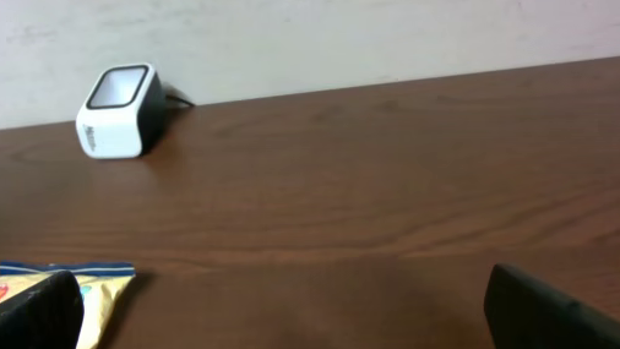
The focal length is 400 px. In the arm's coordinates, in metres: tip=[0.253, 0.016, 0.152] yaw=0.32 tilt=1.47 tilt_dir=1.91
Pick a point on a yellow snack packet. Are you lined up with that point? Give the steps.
Yellow snack packet: at (104, 278)
Spot straight below the gripper: below the image
Error right in the image ≈ -0.156 m
Error up in the image ≈ 0.151 m
Image right, in the arm's axes = (cos(yaw), sin(yaw)) = (cos(0.32), sin(0.32)) = (0.949, 0.315)
Image up, in the arm's axes = (-sin(yaw), cos(yaw)) = (-0.315, 0.949)
Move = error right × image right + error up × image up = -0.156 × (0.949, 0.315) + 0.151 × (-0.315, 0.949) = (-0.196, 0.094) m
New position = tip + move = (0.253, 0.016) + (-0.196, 0.094) = (0.057, 0.110) m
Length of the move = √((-0.196)² + 0.094²) = 0.217 m
Lined up (within 0.02 m)? 0.217 ≥ 0.02, so no
